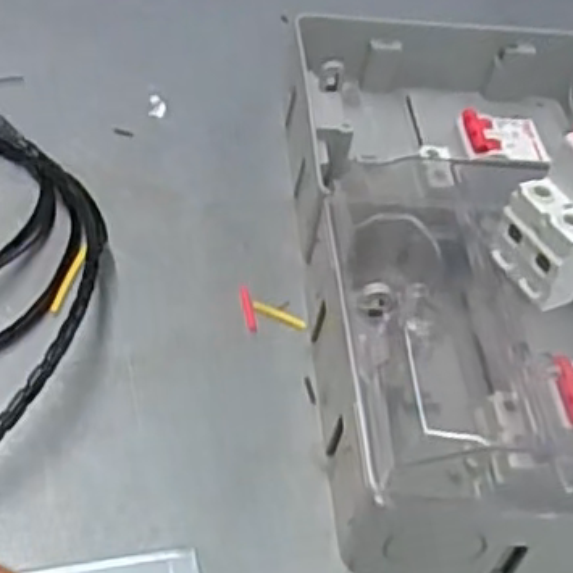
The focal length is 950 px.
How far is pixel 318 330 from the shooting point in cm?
51.9

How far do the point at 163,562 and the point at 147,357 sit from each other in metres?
0.121

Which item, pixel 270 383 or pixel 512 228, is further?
pixel 270 383

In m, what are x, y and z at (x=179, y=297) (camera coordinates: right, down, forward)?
(-0.059, 0.006, 0.530)

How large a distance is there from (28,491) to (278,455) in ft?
0.387

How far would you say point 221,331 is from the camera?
0.515m

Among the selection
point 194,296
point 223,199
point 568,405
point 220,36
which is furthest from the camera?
point 220,36

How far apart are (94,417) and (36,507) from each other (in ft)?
0.184

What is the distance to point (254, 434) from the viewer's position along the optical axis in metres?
0.473

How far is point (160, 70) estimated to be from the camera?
2.132ft

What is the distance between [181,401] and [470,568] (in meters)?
0.149

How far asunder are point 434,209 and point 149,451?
0.197m

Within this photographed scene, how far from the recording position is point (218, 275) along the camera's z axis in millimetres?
550

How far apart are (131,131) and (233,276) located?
131 mm

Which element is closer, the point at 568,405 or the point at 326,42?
the point at 568,405

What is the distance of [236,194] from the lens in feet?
1.939

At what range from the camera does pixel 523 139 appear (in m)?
0.552

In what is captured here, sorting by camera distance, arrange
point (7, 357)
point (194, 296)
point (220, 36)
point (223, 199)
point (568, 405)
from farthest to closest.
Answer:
point (220, 36), point (223, 199), point (194, 296), point (7, 357), point (568, 405)

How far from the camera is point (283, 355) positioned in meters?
0.511

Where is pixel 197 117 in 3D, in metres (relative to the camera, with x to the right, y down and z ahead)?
(-0.059, -0.114, 0.630)

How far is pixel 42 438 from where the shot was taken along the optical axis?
0.454 m

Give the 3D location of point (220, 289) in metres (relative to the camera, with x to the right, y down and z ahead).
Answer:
(-0.038, 0.002, 0.541)

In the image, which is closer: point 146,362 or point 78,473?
point 78,473
